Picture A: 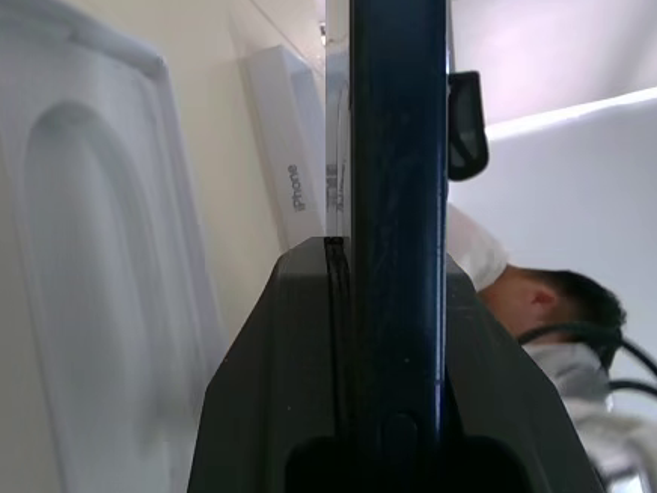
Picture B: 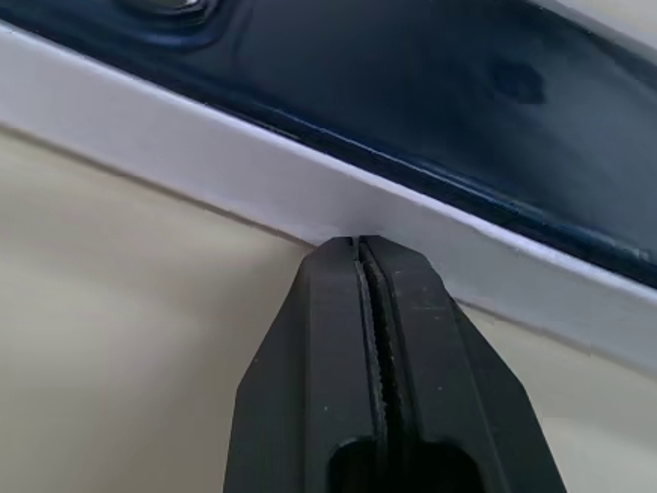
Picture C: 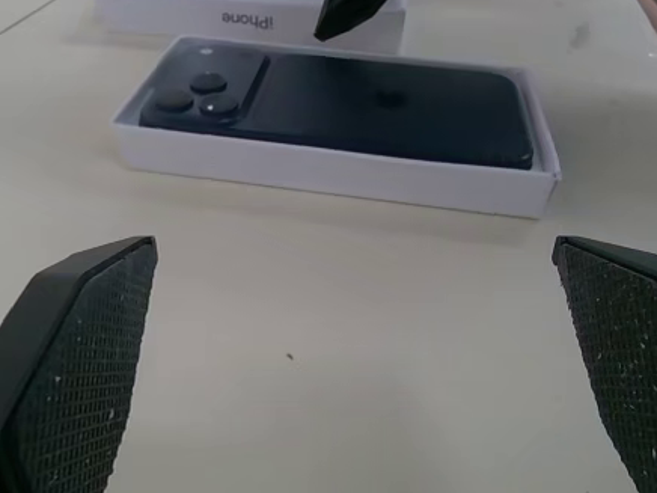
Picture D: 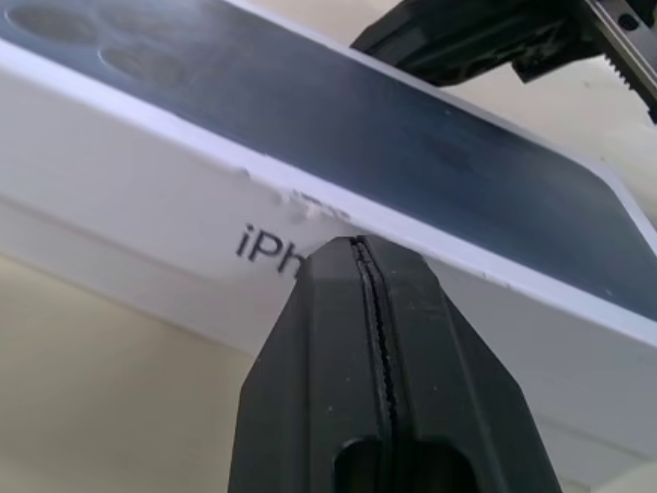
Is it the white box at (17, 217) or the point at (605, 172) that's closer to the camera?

The white box at (17, 217)

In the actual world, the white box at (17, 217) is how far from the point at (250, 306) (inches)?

~2.0 inches

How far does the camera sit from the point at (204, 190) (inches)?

~4.0 inches

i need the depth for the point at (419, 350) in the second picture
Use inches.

~2.6 inches

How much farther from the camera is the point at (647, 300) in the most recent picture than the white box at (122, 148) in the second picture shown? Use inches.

1.2 inches

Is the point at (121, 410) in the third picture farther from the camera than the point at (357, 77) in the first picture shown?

Yes

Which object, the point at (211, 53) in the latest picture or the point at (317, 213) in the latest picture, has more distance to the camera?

The point at (211, 53) in the latest picture

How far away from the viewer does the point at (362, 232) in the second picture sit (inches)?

~3.9 inches

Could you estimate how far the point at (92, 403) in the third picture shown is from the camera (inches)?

~2.9 inches

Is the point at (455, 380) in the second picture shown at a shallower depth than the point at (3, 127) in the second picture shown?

Yes

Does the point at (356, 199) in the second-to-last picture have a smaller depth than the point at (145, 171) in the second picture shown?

No

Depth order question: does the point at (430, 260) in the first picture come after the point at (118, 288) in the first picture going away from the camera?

No

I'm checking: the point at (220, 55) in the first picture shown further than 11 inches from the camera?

Yes

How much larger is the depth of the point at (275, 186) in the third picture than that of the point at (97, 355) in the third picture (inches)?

~6.4 inches

